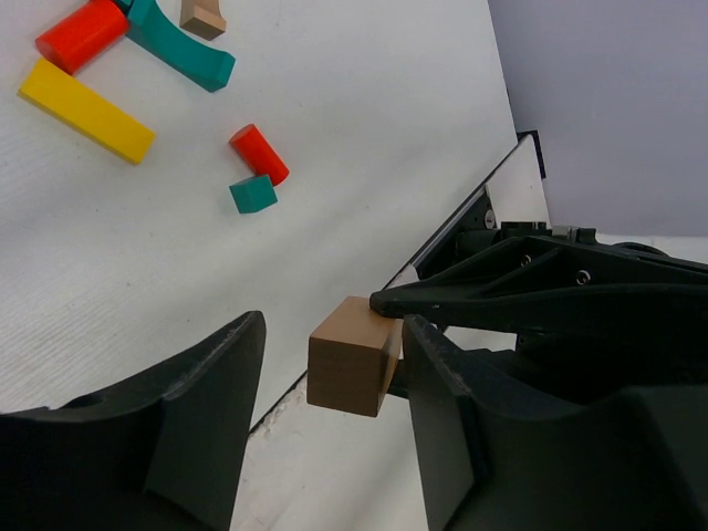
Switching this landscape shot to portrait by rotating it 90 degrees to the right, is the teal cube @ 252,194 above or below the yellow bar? below
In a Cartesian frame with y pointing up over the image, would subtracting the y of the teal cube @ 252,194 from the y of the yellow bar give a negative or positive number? positive
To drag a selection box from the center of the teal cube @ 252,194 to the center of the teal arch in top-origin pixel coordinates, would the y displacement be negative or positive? negative
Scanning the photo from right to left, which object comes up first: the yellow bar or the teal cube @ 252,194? the teal cube
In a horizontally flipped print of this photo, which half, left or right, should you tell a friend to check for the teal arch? right
